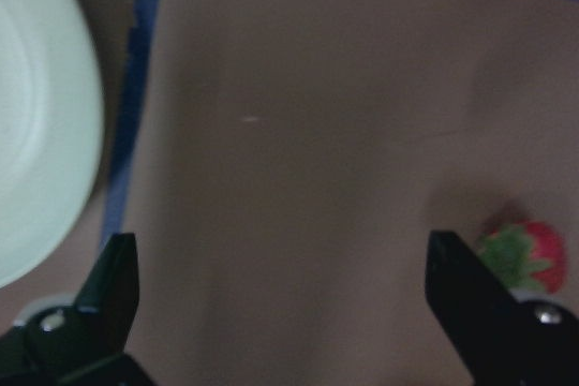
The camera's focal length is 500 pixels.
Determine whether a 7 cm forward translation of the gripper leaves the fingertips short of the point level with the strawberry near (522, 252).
no
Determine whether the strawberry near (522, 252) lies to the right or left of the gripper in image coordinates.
right
